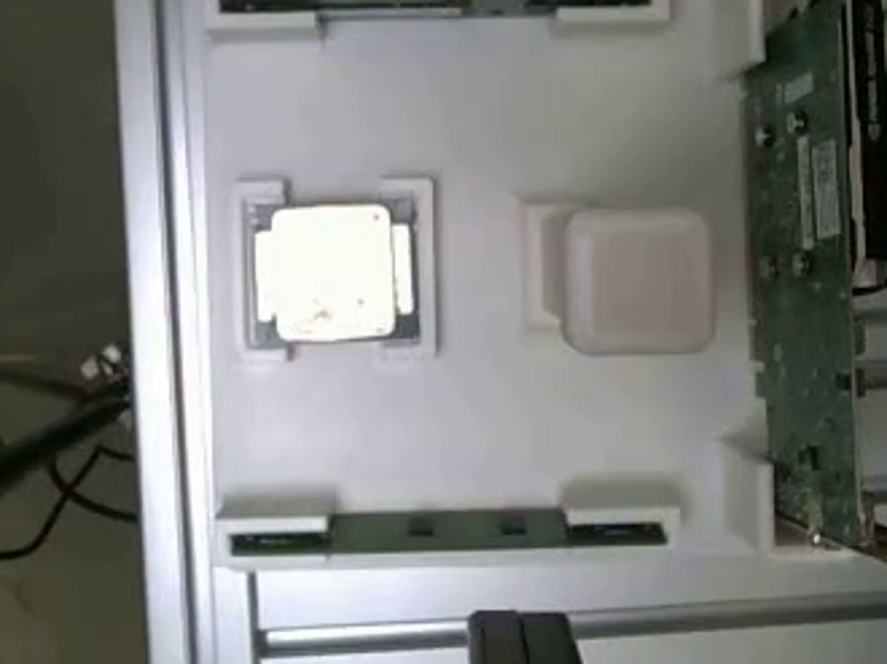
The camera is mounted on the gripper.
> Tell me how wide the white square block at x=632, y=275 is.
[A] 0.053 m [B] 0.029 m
B
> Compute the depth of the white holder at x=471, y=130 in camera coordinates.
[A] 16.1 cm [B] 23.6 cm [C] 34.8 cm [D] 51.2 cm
C
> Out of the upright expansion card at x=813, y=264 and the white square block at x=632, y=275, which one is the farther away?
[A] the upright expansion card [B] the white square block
A
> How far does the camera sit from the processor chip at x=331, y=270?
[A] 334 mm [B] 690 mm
A
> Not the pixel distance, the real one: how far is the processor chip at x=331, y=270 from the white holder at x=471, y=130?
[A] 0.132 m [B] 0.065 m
B
